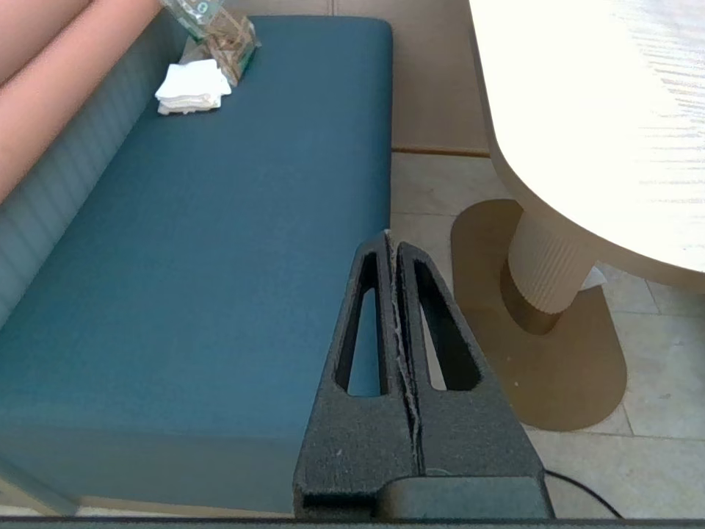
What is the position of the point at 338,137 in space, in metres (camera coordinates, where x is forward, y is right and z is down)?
(0.938, -0.026, -0.250)

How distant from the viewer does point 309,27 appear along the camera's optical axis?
1268 millimetres

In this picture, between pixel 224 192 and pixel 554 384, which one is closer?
pixel 224 192

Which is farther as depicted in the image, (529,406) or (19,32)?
(529,406)

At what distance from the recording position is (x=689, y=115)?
466 millimetres

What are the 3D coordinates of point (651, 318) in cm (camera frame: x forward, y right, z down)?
(121.0, 75.5, 13.6)

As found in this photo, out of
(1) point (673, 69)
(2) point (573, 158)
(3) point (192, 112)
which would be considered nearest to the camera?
(2) point (573, 158)

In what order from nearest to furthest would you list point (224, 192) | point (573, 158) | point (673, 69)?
point (573, 158), point (673, 69), point (224, 192)

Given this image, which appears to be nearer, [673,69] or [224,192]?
[673,69]

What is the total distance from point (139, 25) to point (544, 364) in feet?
3.520

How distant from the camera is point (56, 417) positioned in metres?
0.578

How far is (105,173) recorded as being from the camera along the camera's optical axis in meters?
0.855

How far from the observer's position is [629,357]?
1136 mm

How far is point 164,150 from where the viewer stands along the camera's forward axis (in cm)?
90.4

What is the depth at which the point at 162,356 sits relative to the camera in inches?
24.16

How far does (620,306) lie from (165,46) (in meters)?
1.257

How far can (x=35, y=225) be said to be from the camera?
70.9cm

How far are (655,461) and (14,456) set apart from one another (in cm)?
115.7

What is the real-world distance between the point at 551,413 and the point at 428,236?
1.919 feet

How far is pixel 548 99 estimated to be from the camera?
478mm

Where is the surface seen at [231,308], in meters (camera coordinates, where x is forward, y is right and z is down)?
(0.662, -0.167, 0.060)

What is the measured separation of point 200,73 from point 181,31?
0.556 feet

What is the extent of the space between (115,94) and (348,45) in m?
0.578
